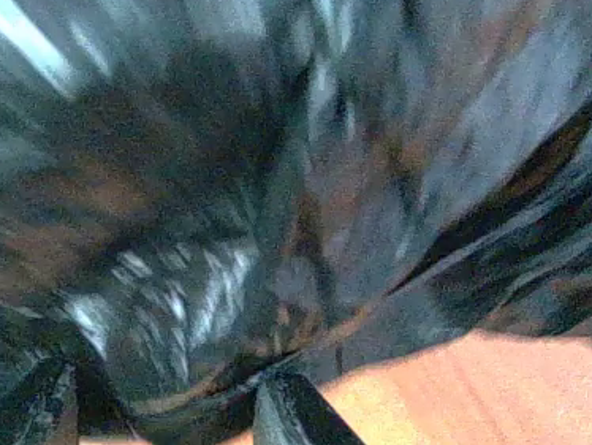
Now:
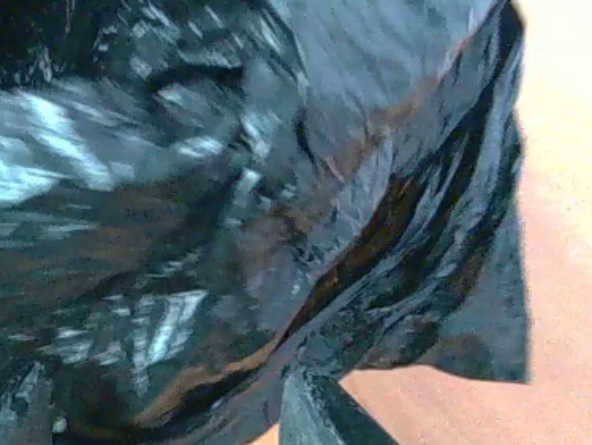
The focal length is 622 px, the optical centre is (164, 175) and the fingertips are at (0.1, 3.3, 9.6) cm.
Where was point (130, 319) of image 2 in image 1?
[160, 292]
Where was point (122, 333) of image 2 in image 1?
[153, 310]
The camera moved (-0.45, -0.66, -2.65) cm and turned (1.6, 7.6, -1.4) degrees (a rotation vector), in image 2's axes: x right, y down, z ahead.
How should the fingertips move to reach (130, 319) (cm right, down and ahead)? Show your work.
In image 1: (160, 292)
Lens distortion: small
Without the rotation = (160, 292) rotated by (-1.6, -7.6, 1.4) degrees = (74, 310)
Disparity in x = 74 - 130 = -56 px
Pixels from centre = 74 - 164 = -90 px
Depth = (focal length × move right - pixels from centre × move ahead) / disparity = (622 × (-0.45) - (-90) × (-2.65)) / (-56) = (-279.9 - 238.5) / (-56) = -518.4 / (-56) = 9.3 cm
Right of the camera = (x - centre x) × depth / focal length = (130 - 164) × 9.3 / 622 = -0.5 cm
Down from the camera = (y - centre y) × depth / focal length = (319 - 175) × 9.3 / 622 = 2.2 cm
From the fingertips = (right, down, depth) - fingertips = (-0.5, 2.2, 9.3) - (0.1, 3.3, 9.6) = (-0.6, -1.1, -0.3) cm
Between the fingers? maybe
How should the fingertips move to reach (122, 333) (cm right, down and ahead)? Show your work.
In image 1: (153, 310)
Lens distortion: small
Without the rotation = (153, 310) rotated by (-1.6, -7.6, 1.4) degrees = (66, 329)
Disparity in x = 66 - 122 = -56 px
Pixels from centre = 66 - 164 = -98 px
Depth = (focal length × move right - pixels from centre × move ahead) / disparity = (622 × (-0.45) - (-98) × (-2.65)) / (-56) = (-279.9 - 259.7) / (-56) = -539.6 / (-56) = 9.6 cm
Right of the camera = (x - centre x) × depth / focal length = (122 - 164) × 9.6 / 622 = -0.6 cm
Down from the camera = (y - centre y) × depth / focal length = (333 - 175) × 9.6 / 622 = 2.4 cm
From the fingertips = (right, down, depth) - fingertips = (-0.6, 2.4, 9.6) - (0.1, 3.3, 9.6) = (-0.7, -0.9, 0.0) cm
Between the fingers? yes
